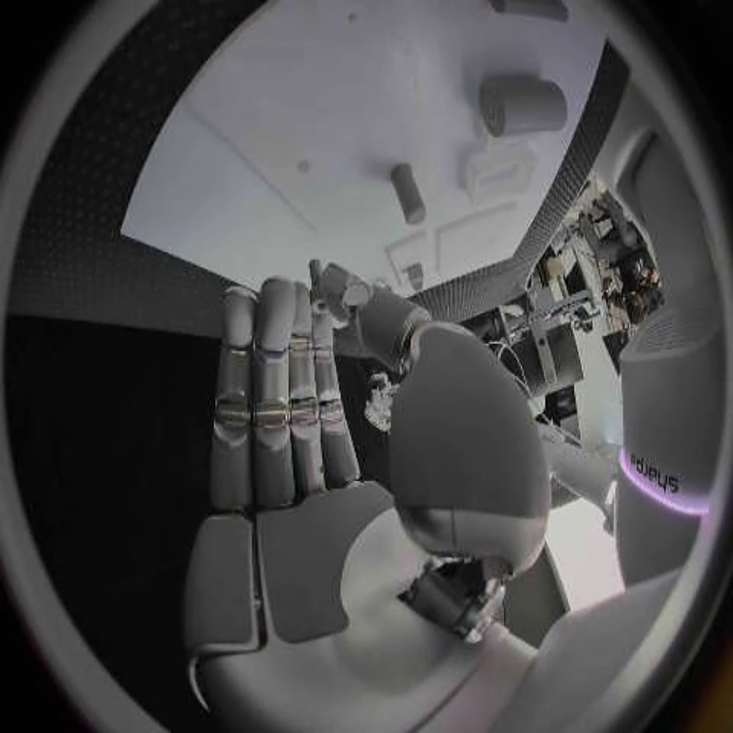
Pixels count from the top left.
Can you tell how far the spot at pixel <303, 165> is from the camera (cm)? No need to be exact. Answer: 11
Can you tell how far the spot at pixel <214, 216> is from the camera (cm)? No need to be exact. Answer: 12
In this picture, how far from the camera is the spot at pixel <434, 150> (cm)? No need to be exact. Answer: 12
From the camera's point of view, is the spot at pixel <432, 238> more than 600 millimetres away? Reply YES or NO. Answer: NO.
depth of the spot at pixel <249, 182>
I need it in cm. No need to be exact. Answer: 11
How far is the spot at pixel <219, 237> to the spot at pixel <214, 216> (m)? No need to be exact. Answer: 0.02
